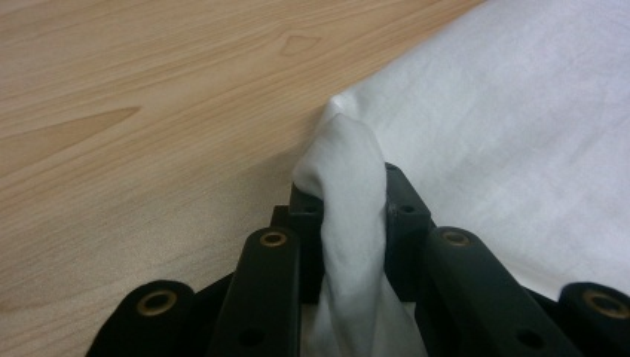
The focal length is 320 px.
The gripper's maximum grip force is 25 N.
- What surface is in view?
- A light wood-grain surface
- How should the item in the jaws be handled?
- Keep a gentle but firm grip on the fold and move it slowly so it doesn't slip or snag.
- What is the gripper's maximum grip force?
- 25 N
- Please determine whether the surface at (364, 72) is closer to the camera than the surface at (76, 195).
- No
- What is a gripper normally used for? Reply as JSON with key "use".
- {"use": "grasping and holding objects"}
